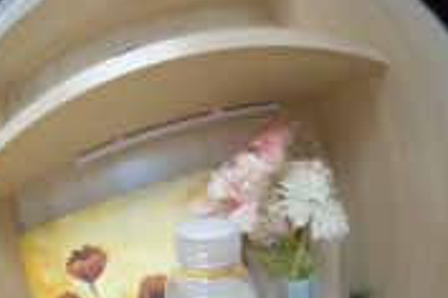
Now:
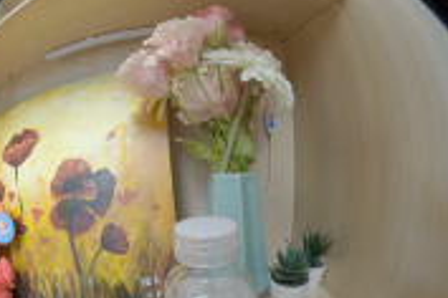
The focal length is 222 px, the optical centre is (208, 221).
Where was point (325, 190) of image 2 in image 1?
[364, 256]
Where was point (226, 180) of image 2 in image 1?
[296, 287]
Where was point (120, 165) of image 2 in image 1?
hidden
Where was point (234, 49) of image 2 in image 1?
[292, 174]
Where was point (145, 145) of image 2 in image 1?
hidden
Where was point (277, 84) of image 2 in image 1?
[338, 232]
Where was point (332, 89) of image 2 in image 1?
[369, 173]
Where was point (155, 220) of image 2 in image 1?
out of view
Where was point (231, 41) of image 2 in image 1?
[288, 164]
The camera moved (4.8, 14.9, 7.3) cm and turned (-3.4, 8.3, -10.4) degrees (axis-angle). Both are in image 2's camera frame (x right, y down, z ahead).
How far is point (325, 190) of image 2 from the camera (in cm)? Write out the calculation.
In image 1: (364, 256)
Lens distortion: too large to triangulate
Estimated depth ≈ 33.0 cm
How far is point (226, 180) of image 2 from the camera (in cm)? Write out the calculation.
In image 1: (296, 287)
Lens distortion: too large to triangulate
Estimated depth ≈ 25.7 cm
